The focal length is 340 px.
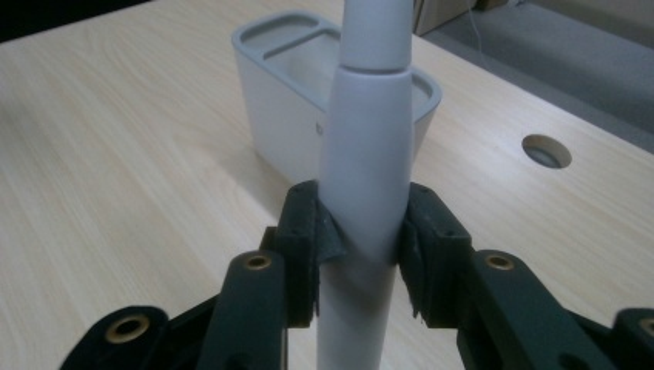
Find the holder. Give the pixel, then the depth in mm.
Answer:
(293, 99), 213 mm

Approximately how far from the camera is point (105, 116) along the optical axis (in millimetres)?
345

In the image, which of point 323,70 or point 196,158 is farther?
point 196,158

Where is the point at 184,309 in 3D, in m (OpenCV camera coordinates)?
(-0.099, 0.087, 0.233)

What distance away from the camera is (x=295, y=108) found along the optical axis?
219 millimetres

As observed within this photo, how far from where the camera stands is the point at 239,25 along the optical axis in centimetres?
46.9

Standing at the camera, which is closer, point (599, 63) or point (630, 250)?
point (630, 250)

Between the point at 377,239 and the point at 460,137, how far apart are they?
29.8 cm

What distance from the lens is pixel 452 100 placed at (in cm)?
39.0

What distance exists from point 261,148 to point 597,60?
2079 mm

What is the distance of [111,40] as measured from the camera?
1.411 feet

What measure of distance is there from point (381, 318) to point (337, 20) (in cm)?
47.3

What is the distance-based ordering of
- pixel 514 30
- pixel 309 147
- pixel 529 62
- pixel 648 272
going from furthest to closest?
pixel 514 30
pixel 529 62
pixel 648 272
pixel 309 147

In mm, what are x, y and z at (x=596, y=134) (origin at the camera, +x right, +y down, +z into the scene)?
(299, -55, 368)

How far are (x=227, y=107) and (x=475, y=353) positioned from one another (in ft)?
1.136

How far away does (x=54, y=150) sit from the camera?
31.5cm

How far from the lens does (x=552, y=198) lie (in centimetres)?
31.0

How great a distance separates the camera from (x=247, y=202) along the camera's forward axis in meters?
0.289
